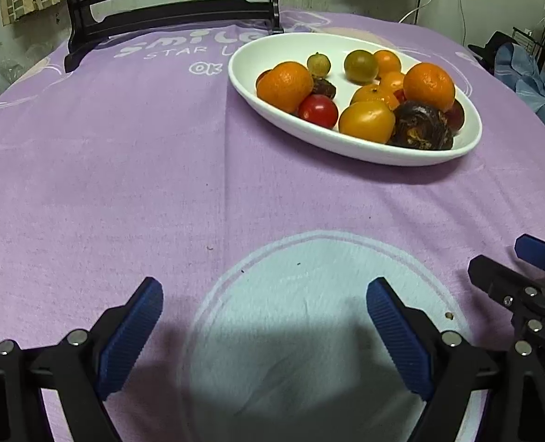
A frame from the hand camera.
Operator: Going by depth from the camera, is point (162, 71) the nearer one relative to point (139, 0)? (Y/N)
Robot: Y
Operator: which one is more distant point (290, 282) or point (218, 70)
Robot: Point (218, 70)
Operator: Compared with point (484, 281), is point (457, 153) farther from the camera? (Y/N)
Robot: Y
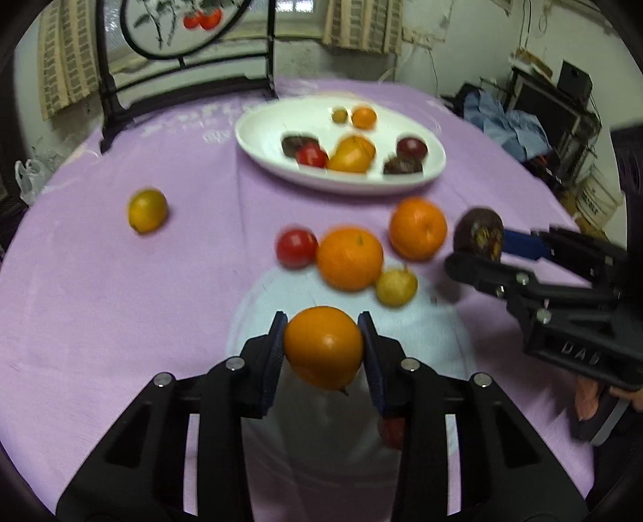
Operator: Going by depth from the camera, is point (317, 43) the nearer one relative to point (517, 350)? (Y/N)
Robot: N
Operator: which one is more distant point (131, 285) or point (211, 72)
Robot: Point (211, 72)
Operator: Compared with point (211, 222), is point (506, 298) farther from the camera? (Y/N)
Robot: N
